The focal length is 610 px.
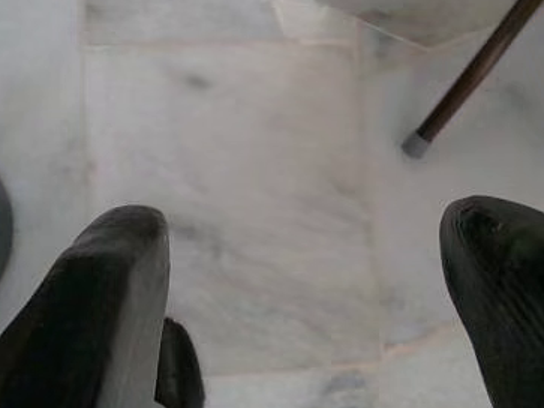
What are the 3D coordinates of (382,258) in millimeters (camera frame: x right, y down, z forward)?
(121, 61, 687)

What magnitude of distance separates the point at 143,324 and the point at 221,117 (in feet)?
2.12

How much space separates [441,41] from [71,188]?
0.47m

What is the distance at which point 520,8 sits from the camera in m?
0.56

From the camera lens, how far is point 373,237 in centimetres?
69.3

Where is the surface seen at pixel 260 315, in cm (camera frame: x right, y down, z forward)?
(-1.5, 12.1, 66.5)

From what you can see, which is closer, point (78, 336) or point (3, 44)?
point (78, 336)

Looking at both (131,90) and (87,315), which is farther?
(131,90)

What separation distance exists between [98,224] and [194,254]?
0.59 m

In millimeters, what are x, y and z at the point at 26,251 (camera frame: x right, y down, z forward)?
(-276, 53, 666)

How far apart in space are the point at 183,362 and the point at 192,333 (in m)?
0.03

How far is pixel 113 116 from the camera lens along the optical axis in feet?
2.32

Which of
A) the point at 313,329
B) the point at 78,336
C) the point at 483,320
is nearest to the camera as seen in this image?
the point at 78,336

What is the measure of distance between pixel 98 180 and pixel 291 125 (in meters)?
0.23

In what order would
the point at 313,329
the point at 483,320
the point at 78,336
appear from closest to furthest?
the point at 78,336 < the point at 483,320 < the point at 313,329

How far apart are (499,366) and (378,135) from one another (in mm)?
657

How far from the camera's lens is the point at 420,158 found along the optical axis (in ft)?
2.37

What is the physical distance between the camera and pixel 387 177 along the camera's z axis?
2.352 feet

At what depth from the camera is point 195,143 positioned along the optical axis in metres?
0.70

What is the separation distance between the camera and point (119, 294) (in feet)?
0.22

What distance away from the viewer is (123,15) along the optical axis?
721 mm

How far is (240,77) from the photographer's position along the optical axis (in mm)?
721
